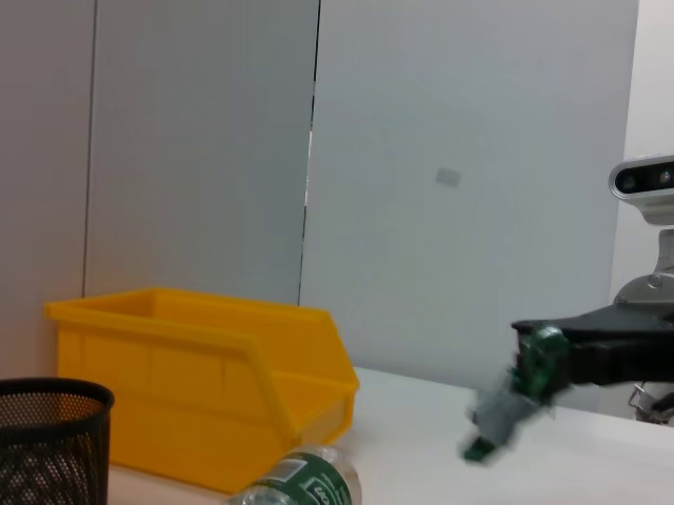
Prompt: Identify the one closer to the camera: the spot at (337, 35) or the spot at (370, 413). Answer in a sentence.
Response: It looks like the spot at (370, 413) is nearer.

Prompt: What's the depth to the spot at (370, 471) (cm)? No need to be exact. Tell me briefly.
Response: 53 cm.

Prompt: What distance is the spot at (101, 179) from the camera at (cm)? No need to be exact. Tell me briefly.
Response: About 55 cm.

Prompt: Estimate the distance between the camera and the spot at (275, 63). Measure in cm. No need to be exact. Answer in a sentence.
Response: The spot at (275, 63) sits about 79 cm away.

